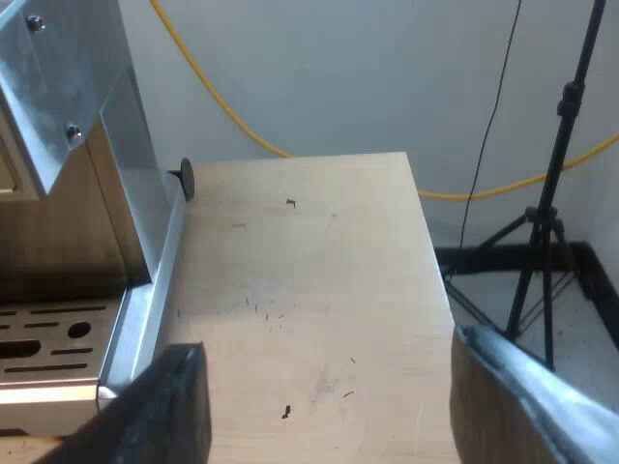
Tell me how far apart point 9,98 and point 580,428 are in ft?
1.098

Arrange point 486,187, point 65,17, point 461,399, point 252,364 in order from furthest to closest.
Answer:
point 486,187
point 252,364
point 65,17
point 461,399

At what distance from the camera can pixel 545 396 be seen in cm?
9.0

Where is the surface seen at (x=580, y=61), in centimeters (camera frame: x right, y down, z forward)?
(44.8, -31.0, 101.8)

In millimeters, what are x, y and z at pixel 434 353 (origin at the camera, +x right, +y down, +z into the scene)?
(107, 102, 547)

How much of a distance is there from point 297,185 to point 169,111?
2.090ft

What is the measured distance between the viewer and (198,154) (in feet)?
4.459

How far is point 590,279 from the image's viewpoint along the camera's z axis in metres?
1.661

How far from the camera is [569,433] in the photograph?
79mm

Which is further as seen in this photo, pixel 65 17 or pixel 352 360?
pixel 352 360

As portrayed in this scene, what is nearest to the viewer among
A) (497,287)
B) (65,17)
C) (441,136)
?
(65,17)

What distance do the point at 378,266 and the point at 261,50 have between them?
737 millimetres

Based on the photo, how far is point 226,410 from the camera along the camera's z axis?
1.663ft

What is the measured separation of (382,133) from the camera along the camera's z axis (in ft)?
4.463

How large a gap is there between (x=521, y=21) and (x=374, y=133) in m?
0.377

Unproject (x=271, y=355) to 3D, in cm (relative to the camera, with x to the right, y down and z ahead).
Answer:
(-4.4, 10.5, 55.0)

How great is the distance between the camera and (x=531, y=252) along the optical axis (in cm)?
145.5

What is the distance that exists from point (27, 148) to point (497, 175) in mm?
1273

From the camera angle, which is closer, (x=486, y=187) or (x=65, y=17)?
(x=65, y=17)

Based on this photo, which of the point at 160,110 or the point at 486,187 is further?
the point at 486,187

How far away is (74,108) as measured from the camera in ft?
1.336

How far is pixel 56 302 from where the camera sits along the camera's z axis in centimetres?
53.1

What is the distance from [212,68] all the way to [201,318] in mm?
788
